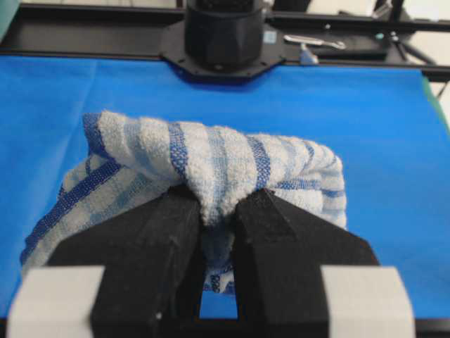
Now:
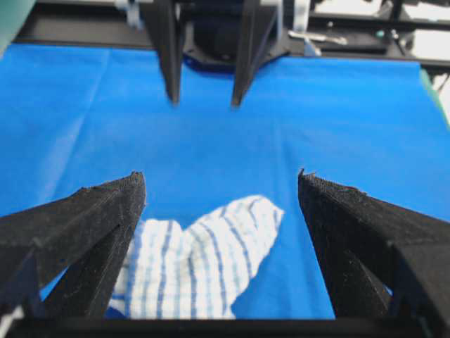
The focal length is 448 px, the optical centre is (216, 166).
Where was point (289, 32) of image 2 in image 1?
[285, 36]
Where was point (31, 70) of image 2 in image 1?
[15, 85]
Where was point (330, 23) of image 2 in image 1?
[328, 25]
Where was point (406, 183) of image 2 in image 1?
[408, 206]
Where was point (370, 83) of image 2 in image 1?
[369, 93]
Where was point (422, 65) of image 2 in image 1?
[423, 72]
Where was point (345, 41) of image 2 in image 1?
[343, 46]
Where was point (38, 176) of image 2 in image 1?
[20, 207]
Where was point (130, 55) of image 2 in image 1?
[118, 66]
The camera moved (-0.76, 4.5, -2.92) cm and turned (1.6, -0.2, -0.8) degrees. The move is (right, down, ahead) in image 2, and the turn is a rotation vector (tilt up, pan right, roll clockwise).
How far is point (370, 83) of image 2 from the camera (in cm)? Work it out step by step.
Match in image 1: (369, 93)
Lens distortion: small
With the camera's turn undone = (369, 93) rotated by (-1.6, 0.2, 0.8) degrees = (371, 108)
Shift in y = 108 − 83 = 25 px
Pixels from centre = 108 − 166 = -58 px
Depth = (focal length × move down − pixels from centre × move ahead) ÷ shift = (448 × 4.5 − (-58) × (-2.92)) ÷ 25 = (2016 − 169.36) ÷ 25 = 1846.64 ÷ 25 = 73.9 cm
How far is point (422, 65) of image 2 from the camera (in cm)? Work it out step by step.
Match in image 1: (423, 72)
Lens distortion: small
With the camera's turn undone = (423, 72) rotated by (-1.6, 0.2, 0.8) degrees = (425, 88)
Shift in y = 88 − 65 = 23 px
Pixels from centre = 88 − 166 = -78 px
Depth = (focal length × move down − pixels from centre × move ahead) ÷ shift = (448 × 4.5 − (-78) × (-2.92)) ÷ 23 = (2016 − 227.76) ÷ 23 = 1788.24 ÷ 23 = 77.7 cm
